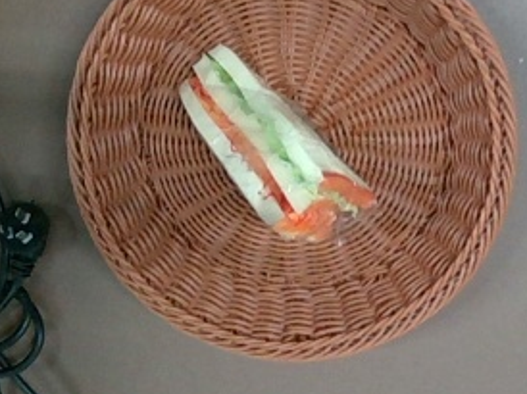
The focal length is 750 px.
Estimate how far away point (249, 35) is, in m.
0.518
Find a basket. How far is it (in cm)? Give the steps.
Location: (283, 327)
Endpoints: (66, 137), (516, 137)
Apparent size = 516 - 66 = 450 px
True size ~ 29.7 cm
Distance = focal length * true size / apparent size = 750 * 29.7 / 450 = 49.5 cm
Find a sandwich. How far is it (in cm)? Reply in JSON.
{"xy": [276, 148], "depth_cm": 47.8}
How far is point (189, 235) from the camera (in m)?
0.547
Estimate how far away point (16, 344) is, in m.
0.590
